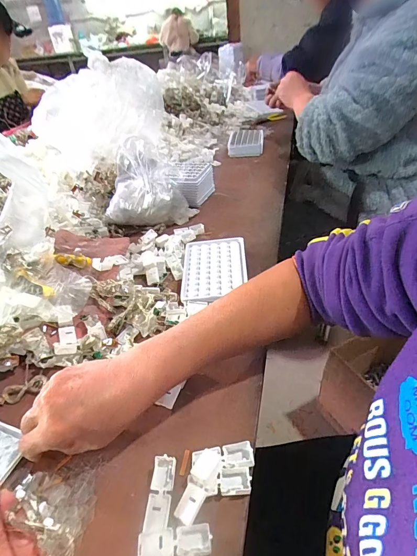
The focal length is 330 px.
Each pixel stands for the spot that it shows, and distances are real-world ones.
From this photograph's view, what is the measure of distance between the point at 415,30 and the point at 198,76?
0.85 metres

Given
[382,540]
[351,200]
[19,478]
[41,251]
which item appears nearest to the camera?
[382,540]

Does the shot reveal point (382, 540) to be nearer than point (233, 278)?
Yes

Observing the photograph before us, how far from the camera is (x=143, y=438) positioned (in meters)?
0.33

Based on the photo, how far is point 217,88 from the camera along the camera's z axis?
1296 millimetres

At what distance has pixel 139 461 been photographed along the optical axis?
312 millimetres

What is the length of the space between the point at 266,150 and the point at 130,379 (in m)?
0.85

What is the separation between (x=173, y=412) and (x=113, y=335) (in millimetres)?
141

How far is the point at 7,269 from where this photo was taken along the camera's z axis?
44.7 centimetres

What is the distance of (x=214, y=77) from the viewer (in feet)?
4.36

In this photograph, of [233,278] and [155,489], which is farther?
[233,278]

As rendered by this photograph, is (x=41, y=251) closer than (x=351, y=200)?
Yes

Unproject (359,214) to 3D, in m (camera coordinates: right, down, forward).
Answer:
(0.405, -0.170, 0.894)

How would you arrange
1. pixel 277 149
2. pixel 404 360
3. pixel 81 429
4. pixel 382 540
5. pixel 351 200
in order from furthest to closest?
pixel 277 149 > pixel 351 200 > pixel 81 429 > pixel 404 360 > pixel 382 540

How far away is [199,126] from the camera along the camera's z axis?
3.545 ft

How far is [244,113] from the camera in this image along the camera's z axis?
1.23 m

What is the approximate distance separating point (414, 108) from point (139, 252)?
693 mm

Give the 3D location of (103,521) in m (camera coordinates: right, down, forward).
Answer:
(-0.088, 0.203, 0.278)

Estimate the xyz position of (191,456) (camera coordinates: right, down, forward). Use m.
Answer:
(-0.015, 0.166, 0.310)

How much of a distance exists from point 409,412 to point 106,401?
0.23 meters

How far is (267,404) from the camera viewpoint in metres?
1.12

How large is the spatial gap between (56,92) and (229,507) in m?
0.86

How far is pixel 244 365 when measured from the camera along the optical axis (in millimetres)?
385
